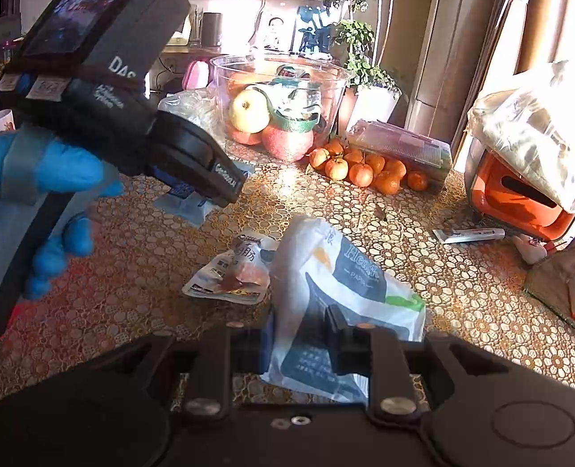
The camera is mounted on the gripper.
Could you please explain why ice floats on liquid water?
Ice floats because it is less dense than liquid water.
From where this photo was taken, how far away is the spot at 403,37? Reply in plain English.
Roughly 1.423 m from the viewpoint.
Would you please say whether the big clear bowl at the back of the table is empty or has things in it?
It has things in it
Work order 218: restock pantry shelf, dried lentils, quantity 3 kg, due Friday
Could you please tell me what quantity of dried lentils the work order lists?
3 kg
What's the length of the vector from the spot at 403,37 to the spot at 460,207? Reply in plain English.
It comes to 1.387 m.
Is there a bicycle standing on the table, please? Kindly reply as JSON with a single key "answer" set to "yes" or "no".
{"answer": "no"}
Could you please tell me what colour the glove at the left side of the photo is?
The glove is bright blue.
